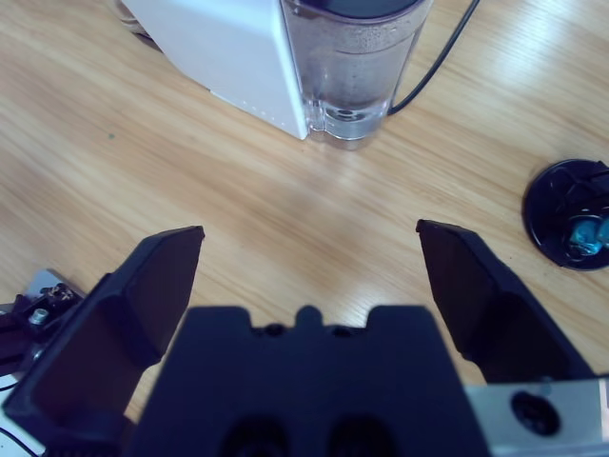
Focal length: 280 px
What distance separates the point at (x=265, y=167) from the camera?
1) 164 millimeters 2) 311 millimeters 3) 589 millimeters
2)

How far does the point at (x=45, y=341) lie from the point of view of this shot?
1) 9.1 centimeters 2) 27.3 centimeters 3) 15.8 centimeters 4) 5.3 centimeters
2)

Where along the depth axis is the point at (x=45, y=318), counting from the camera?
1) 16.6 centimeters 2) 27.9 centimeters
2)

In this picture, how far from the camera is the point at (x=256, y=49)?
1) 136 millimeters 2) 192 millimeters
2)

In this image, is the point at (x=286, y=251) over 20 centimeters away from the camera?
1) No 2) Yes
2)

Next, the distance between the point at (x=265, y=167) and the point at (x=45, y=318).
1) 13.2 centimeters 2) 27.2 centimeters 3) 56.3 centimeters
2)

